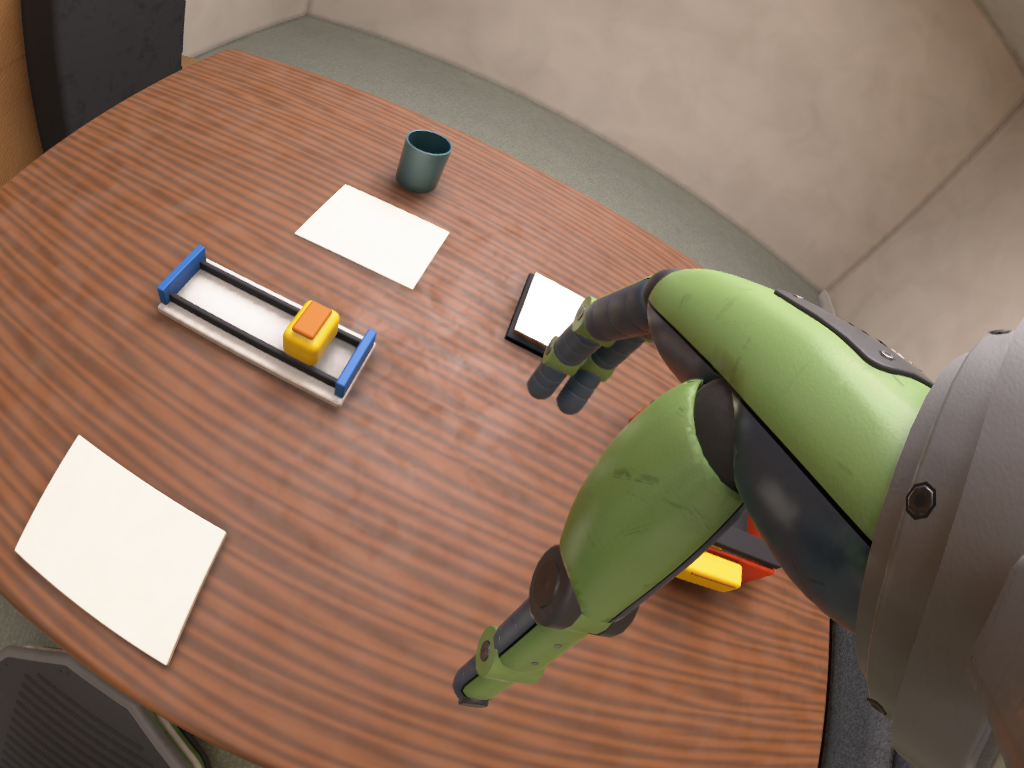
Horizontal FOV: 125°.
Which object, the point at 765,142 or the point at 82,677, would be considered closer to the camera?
the point at 82,677

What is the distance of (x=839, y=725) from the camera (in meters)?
0.831

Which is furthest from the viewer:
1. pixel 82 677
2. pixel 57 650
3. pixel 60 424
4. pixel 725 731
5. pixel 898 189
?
pixel 898 189

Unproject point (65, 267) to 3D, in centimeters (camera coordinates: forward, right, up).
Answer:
(36.0, -52.6, 13.7)

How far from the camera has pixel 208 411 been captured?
1.233 feet

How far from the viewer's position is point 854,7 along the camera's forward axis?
1.652m

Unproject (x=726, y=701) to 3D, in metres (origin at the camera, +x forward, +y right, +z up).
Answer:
(0.422, 0.253, -0.374)

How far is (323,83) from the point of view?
724 millimetres

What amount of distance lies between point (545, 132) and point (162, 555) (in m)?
2.980

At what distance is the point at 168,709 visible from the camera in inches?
9.23

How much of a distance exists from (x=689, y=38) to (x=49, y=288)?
326.9 cm

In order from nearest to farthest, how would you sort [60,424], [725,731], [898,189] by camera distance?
[60,424] < [725,731] < [898,189]

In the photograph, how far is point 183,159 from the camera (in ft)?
1.657

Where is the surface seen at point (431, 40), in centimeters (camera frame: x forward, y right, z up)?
(265.2, -56.9, 242.6)

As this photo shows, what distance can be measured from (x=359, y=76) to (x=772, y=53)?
2580mm

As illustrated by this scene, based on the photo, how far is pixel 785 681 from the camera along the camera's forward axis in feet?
1.520

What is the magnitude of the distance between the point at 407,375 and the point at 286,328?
13.9 cm

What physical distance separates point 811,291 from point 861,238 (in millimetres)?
636

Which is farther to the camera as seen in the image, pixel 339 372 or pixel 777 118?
pixel 777 118

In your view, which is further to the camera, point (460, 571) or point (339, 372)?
point (339, 372)

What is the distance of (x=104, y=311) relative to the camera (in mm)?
365

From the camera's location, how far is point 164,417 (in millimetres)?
353

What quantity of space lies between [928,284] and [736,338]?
3.598 metres
